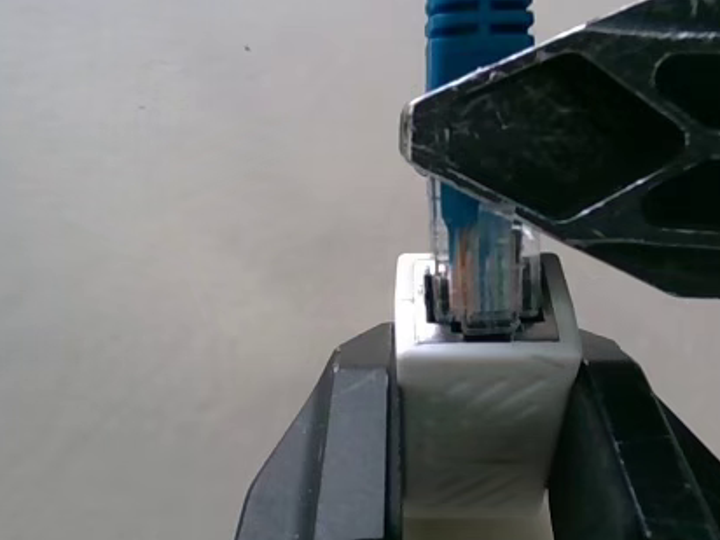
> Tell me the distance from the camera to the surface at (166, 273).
12.3 centimetres.
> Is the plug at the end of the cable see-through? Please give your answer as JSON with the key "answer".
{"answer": "yes"}
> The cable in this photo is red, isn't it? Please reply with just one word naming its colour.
Blue
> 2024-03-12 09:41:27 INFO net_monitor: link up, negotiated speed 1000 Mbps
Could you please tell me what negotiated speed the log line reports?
The log line reports a negotiated speed of 1000 Mbps.
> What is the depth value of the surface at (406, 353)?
The depth is 7.5 centimetres.
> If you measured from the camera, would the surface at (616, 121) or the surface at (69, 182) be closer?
The surface at (616, 121).
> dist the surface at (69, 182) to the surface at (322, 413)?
My estimate is 8.5 centimetres.
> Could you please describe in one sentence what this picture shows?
A blue network cable with a clear plug is in the opening of a white block-shaped connector, which is held between dark gripper fingers, with another black gripper finger reaching in from the right.
